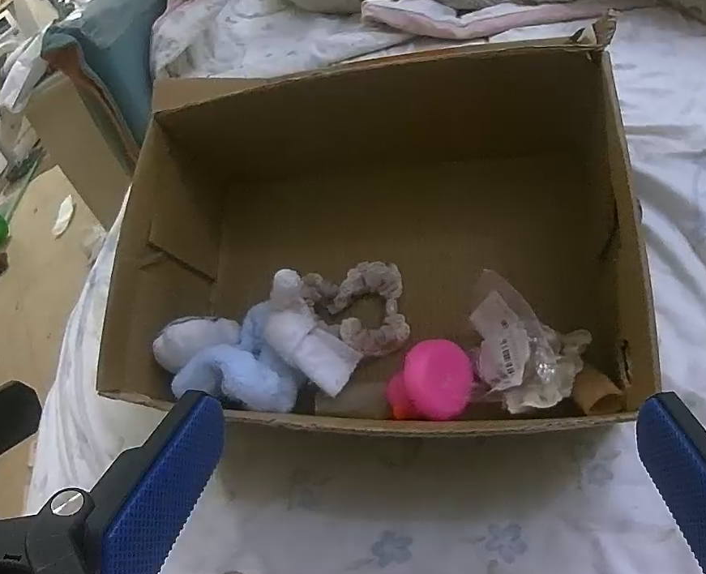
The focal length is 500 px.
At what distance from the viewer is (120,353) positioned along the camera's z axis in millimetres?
274

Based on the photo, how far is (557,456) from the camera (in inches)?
9.59

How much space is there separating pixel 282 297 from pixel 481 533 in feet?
0.557

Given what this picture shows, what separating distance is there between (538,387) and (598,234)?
105 mm

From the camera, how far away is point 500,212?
12.17 inches

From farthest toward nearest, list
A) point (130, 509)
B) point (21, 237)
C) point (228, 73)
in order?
1. point (21, 237)
2. point (228, 73)
3. point (130, 509)

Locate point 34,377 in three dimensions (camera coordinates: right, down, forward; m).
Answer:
(-0.897, 0.259, 1.170)

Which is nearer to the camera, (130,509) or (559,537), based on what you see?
(130,509)

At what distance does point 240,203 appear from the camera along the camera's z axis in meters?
0.385

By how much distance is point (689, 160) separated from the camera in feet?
1.064

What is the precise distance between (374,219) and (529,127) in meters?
0.121

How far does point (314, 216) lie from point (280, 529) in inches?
8.38

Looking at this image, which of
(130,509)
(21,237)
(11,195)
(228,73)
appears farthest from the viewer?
(11,195)

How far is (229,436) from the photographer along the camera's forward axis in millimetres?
313

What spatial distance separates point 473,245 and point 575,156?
0.093 metres

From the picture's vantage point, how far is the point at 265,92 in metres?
0.276

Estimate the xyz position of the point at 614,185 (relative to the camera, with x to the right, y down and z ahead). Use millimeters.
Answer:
(123, -48, 211)

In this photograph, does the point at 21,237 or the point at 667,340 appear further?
the point at 21,237

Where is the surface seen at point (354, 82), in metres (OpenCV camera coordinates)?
(-0.002, -0.113, 0.262)

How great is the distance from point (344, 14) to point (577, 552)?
841mm

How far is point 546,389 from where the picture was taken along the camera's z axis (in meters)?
0.234

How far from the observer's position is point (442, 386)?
25.8 cm

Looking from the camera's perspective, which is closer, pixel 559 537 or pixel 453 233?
pixel 559 537
